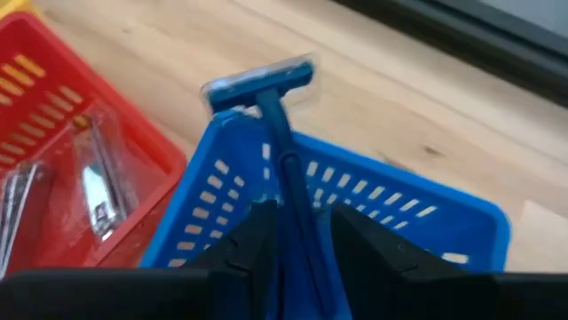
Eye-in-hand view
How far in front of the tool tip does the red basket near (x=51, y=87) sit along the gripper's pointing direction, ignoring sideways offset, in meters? About 0.060 m along the axis.
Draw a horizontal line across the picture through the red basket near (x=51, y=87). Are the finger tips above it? No.
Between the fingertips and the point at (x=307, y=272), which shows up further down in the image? In the image, the point at (x=307, y=272) appears further down.
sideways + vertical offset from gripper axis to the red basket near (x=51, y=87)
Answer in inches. Move 5.3 in left and 1.5 in up.
